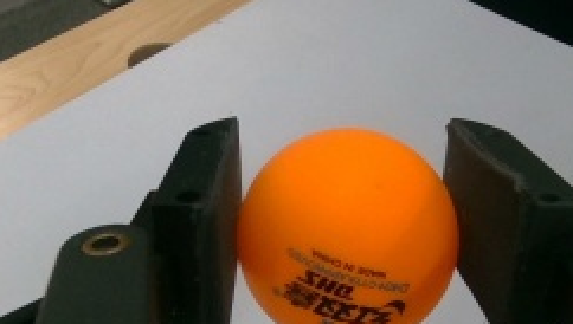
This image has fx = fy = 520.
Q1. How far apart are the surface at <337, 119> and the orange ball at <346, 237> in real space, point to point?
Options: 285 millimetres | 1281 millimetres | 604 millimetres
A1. 285 millimetres

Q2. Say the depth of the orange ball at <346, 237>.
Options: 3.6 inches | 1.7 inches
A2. 3.6 inches

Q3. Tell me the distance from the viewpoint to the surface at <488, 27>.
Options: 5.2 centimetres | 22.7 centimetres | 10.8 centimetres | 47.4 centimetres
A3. 47.4 centimetres

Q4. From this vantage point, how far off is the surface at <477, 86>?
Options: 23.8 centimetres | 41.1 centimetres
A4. 41.1 centimetres

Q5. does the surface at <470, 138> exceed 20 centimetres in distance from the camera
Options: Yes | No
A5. No

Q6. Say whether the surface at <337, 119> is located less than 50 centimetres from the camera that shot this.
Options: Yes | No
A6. Yes

